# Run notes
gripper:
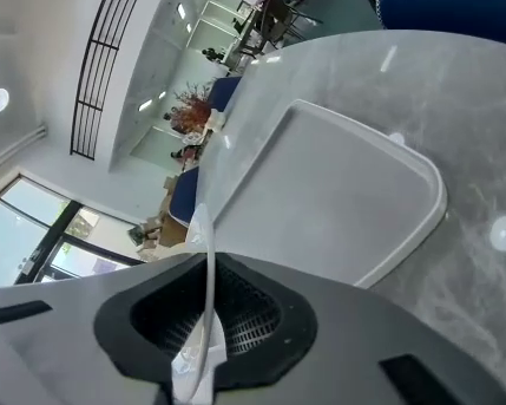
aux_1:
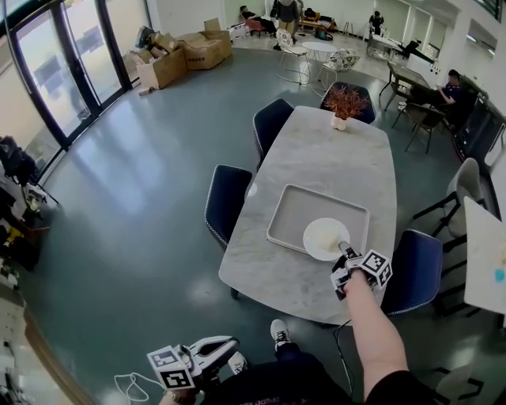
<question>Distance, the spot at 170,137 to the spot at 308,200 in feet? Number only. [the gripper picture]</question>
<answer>22.1</answer>
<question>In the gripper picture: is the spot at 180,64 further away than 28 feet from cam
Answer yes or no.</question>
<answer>No.</answer>
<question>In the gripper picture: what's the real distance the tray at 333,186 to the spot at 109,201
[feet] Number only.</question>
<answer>15.3</answer>
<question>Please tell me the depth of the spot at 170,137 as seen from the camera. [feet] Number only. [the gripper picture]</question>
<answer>18.8</answer>
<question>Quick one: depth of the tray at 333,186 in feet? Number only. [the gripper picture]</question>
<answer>0.6</answer>
